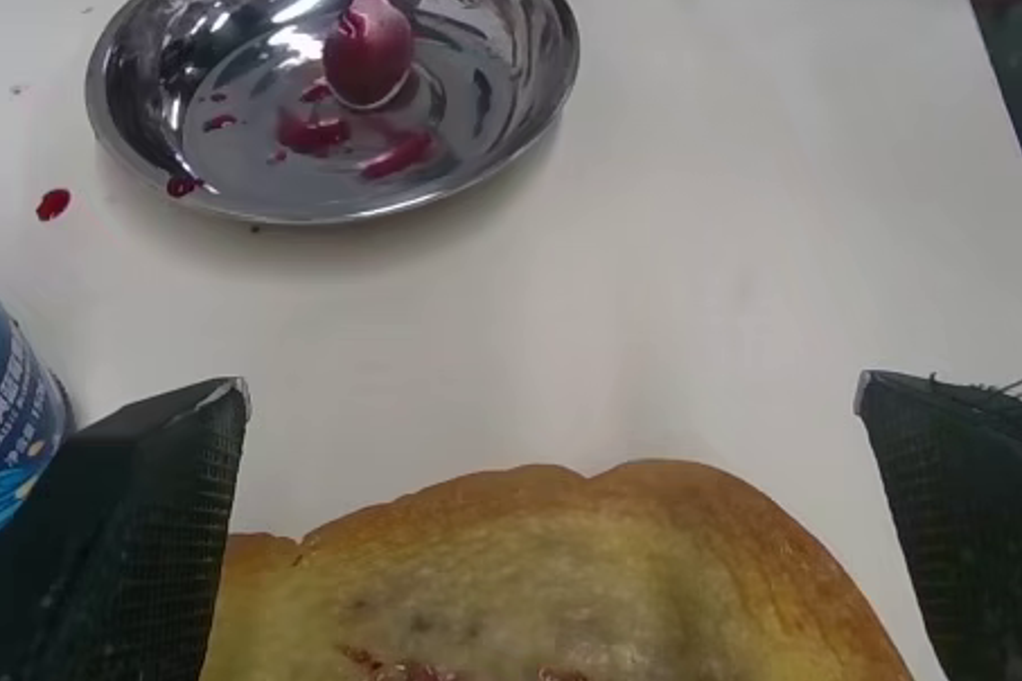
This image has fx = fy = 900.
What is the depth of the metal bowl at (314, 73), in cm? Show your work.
Actual size ≈ 13.9 cm
Endpoints: (89, 73), (574, 73)
Size in the image = 574 − 89 = 485 px
Depth = focal length × actual size ÷ size in the image = 900 × 13.9 ÷ 485 = 25.8 cm
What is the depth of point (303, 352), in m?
0.220
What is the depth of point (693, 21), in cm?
30.1
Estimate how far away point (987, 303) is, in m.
0.224
